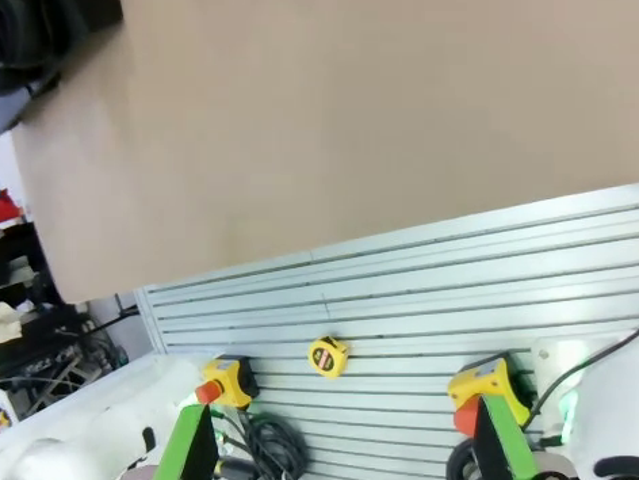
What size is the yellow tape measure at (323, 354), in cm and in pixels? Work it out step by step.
Physical span ≈ 6.0 cm
Opposite edges: (310, 348), (345, 365)
Span in pixels = √((345 − 310)² + (365 − 348)²) = 39 px
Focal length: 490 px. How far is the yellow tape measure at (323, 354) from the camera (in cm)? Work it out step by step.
Depth = focal length × physical span ÷ span in pixels = 490 × 6.0 ÷ 39 = 75.4 cm
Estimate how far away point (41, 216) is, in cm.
88.7
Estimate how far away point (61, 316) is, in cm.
269.3
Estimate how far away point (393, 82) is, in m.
0.404
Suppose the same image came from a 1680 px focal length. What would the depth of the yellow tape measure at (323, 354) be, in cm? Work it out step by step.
Depth = focal length × physical span ÷ span in pixels = 1680 × 6.0 ÷ 39 = 258.5 cm
